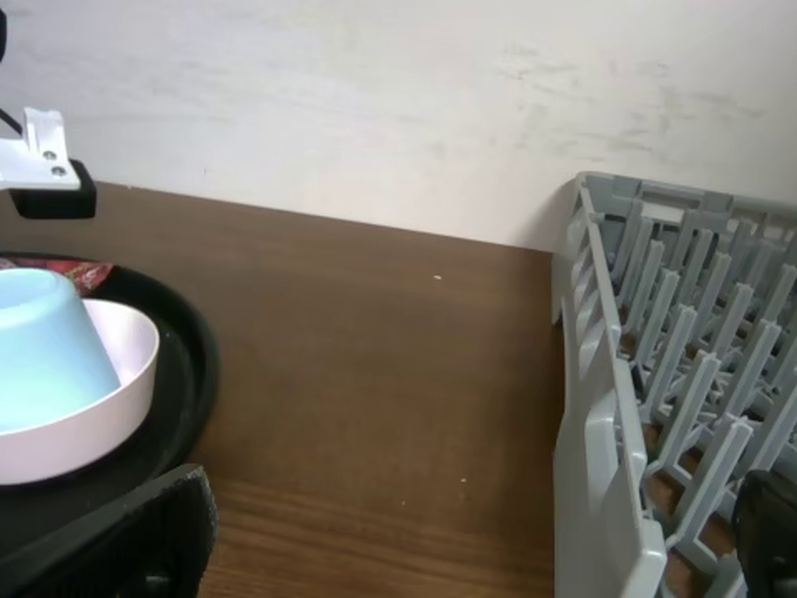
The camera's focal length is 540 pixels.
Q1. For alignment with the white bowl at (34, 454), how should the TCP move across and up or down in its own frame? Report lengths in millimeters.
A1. left by 216 millimeters, down by 110 millimeters

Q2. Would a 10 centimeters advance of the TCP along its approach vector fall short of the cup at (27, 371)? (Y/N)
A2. Y

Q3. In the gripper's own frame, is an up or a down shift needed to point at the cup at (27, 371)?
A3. down

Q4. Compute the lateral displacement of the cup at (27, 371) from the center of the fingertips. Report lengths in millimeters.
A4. left by 214 millimeters

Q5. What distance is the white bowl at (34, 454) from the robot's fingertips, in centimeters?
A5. 27.8 centimeters

